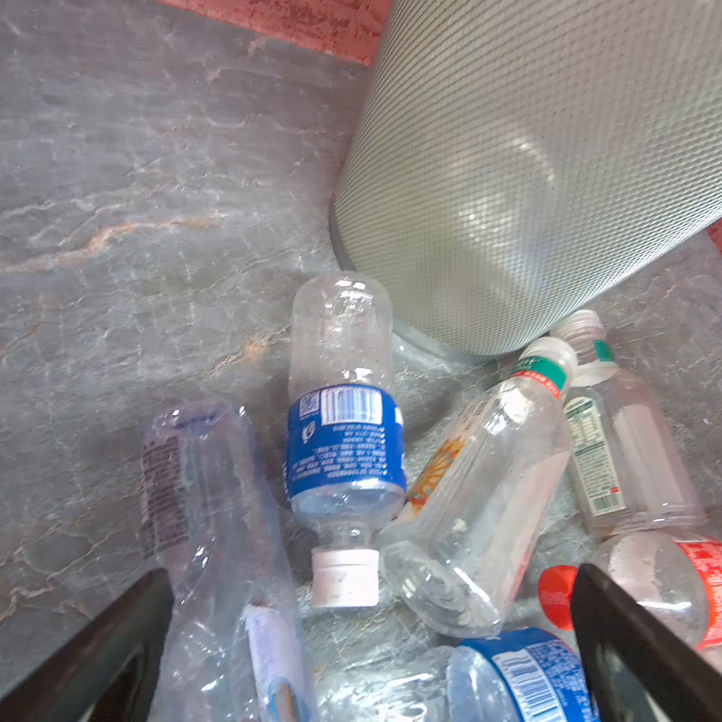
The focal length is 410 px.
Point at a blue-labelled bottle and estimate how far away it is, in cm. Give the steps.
Location: (345, 422)
Endpoints: (288, 442), (402, 437)
Size in the image = √((402 - 288)² + (442 - 437)²) = 114 px
Actual size ≈ 5.7 cm
Depth = focal length · actual size / size in the image = 410 · 5.7 / 114 = 20.5 cm
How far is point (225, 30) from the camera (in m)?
0.397
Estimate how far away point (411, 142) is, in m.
0.224
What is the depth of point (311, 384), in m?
0.212
